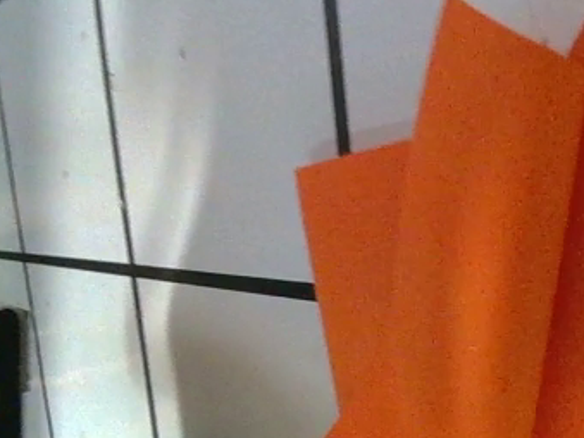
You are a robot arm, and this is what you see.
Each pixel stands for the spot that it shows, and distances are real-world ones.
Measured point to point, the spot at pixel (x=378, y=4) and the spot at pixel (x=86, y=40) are 124 mm apart.
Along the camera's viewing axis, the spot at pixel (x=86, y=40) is 215 mm out.
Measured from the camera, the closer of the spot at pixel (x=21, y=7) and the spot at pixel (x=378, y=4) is the spot at pixel (x=378, y=4).
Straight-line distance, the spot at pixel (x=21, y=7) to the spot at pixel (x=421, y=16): 187 mm.
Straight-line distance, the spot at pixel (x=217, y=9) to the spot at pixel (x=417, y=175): 74 mm.
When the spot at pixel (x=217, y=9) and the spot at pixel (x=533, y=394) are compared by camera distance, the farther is the spot at pixel (x=217, y=9).
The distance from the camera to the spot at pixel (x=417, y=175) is 108 mm.
